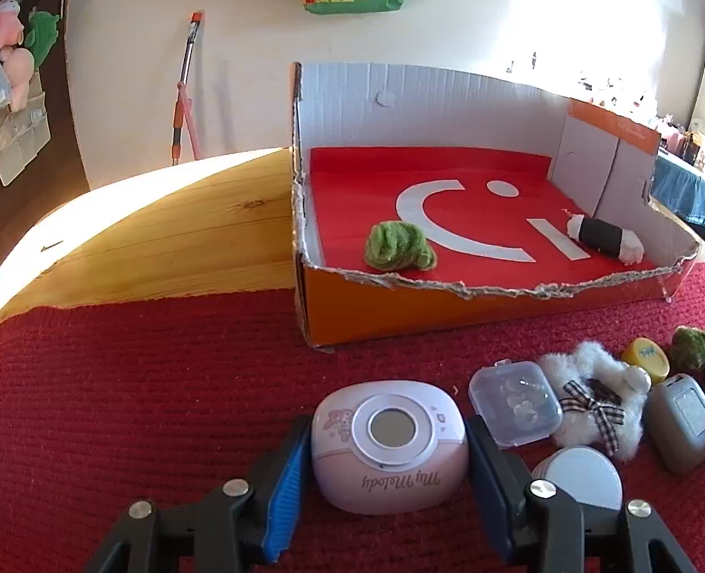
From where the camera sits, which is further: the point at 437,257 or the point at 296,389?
the point at 437,257

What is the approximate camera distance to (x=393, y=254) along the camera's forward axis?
7.24 inches

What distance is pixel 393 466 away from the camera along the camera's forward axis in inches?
3.48

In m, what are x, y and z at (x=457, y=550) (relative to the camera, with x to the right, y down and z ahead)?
(0.034, 0.089, 0.087)

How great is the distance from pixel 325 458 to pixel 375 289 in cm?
6.1

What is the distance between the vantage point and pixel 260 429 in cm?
12.7

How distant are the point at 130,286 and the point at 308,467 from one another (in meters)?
0.190

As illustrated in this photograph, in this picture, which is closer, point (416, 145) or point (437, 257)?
point (437, 257)

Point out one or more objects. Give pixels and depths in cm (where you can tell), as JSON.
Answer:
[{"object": "clear plastic case", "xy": [514, 404]}, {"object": "white round lid", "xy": [578, 477], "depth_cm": 8.7}, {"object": "black-and-white roll", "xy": [606, 236], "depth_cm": 20.5}, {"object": "checked bow", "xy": [595, 402], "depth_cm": 10.4}, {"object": "green pompom", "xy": [398, 248], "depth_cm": 18.4}, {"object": "open cardboard box", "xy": [472, 306], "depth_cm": 13.9}]

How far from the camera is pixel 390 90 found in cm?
27.4

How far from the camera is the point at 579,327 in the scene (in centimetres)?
16.0

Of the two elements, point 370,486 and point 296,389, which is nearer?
point 370,486

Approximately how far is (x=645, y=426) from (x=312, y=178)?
307mm

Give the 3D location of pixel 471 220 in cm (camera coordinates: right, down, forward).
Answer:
(8.9, -5.2, 24.8)

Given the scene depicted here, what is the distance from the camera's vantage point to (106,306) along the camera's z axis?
0.188 meters

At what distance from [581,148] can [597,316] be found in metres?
0.190

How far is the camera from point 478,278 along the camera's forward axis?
0.197 m

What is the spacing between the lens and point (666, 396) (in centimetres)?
9.7
